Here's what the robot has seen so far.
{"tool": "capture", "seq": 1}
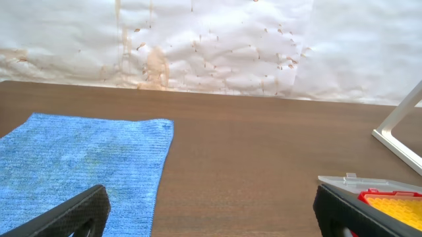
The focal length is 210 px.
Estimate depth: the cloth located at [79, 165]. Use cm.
33.4
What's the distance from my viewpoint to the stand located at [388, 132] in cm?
46.8
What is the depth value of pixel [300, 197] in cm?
31.9
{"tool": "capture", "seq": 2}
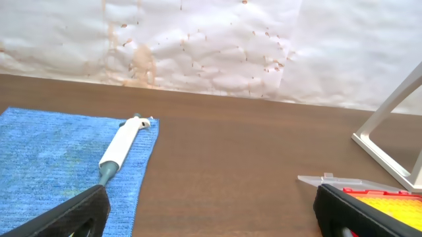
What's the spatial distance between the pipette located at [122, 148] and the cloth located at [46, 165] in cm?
10.8
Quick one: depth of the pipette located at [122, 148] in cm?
33.7
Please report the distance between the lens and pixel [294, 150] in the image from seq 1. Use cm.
41.7
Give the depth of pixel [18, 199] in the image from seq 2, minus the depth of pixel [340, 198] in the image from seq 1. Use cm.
18.5
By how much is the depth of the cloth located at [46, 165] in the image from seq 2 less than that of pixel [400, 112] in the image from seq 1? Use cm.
12.4
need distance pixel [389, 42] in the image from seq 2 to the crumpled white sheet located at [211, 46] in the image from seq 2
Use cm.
50.2
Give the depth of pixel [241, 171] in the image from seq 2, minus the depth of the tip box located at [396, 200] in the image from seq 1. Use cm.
11.4
